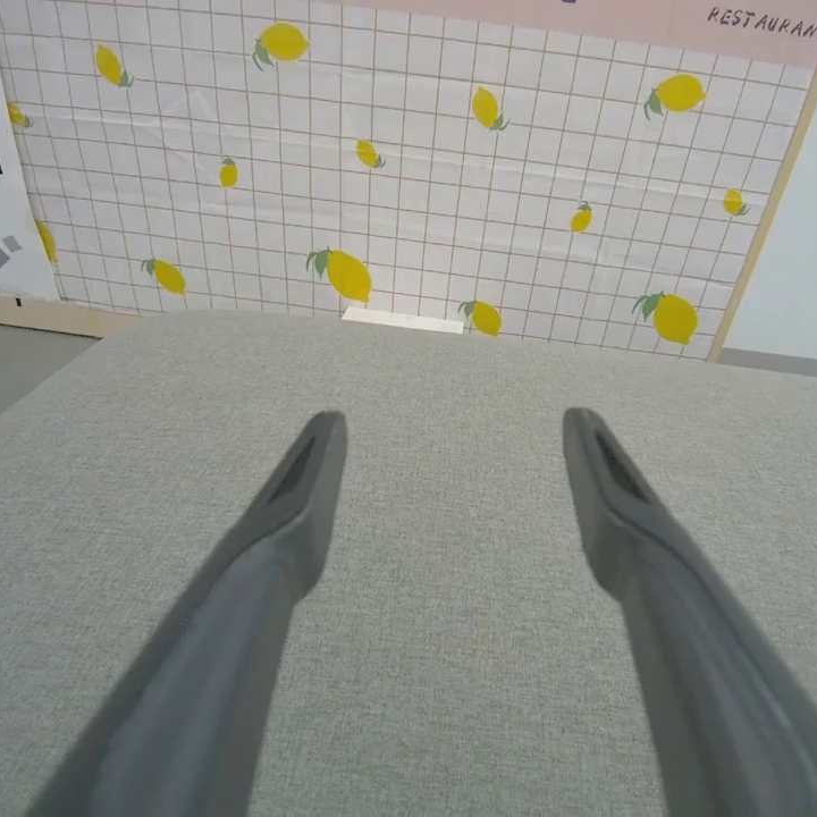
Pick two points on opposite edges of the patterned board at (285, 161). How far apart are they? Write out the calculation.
True size ≈ 125.4 cm
Edge pixels: (17, 140), (766, 200)
Size in pixels = √((766 − 17)² + (200 − 140)²) = 751 px
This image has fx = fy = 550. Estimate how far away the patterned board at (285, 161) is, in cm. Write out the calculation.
Depth = focal length × true size / size in pixels = 550 × 125.4 / 751 = 91.8 cm
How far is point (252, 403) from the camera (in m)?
0.374
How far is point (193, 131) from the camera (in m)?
0.893
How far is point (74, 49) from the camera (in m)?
0.840
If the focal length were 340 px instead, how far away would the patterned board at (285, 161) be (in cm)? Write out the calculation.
Depth = focal length × true size / size in pixels = 340 × 125.4 / 751 = 56.8 cm
